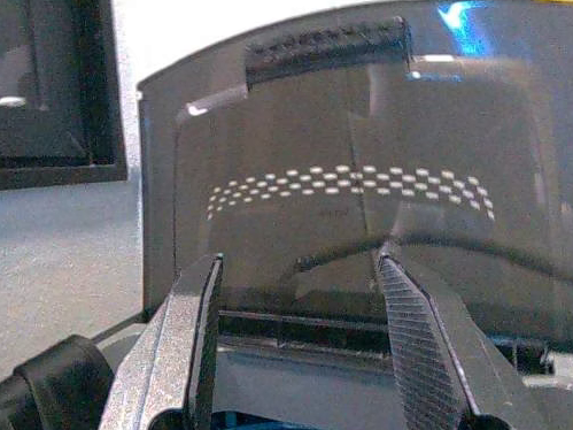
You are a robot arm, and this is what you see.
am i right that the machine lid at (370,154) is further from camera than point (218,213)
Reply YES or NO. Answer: NO
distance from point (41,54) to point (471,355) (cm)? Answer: 63.7
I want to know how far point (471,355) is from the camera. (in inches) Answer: 3.0
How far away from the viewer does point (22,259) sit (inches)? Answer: 20.1
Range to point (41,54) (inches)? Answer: 22.3
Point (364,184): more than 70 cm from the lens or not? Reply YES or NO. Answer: NO
